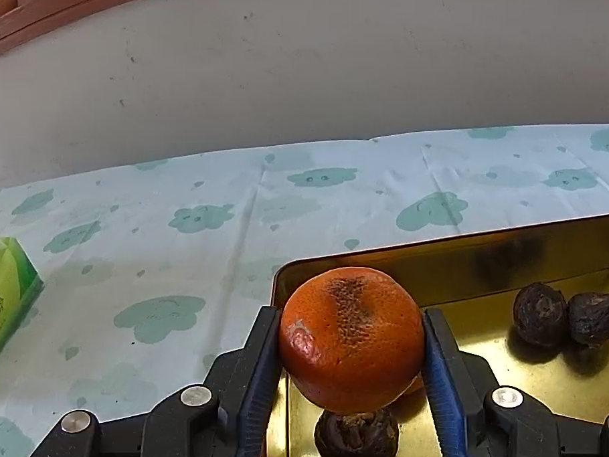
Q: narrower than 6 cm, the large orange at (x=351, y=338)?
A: yes
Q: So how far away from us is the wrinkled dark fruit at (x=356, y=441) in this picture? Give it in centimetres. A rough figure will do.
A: about 15 cm
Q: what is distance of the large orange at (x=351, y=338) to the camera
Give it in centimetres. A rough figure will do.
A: about 10 cm
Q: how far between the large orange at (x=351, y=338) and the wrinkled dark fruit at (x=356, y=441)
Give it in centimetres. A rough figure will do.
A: about 8 cm
